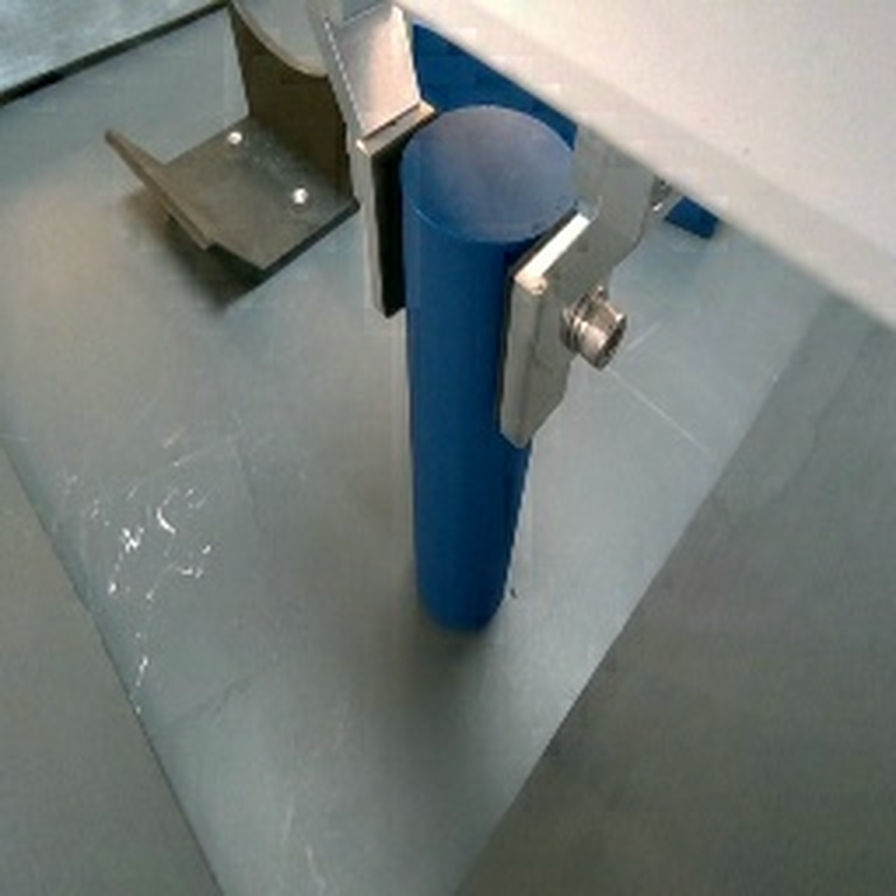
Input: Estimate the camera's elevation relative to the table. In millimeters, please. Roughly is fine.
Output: The camera is at 221 mm.
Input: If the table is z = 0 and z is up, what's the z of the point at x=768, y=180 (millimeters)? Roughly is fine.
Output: Its height is 184 mm.
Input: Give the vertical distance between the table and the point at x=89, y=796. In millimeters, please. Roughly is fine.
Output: It's 23 mm up.
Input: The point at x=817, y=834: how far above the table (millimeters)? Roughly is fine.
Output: It's 78 mm up.
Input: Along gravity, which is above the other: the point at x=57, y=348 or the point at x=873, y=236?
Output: It's the point at x=873, y=236.
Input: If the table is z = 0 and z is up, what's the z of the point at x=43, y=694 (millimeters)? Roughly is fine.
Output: Its height is 23 mm.
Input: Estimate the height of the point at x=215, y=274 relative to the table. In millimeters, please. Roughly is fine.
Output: It's 0 mm up.
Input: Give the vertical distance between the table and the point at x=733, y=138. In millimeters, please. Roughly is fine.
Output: It's 185 mm up.
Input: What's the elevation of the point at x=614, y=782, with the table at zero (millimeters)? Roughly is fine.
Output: It's 34 mm up.
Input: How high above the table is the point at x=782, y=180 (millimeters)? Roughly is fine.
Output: It's 185 mm up.
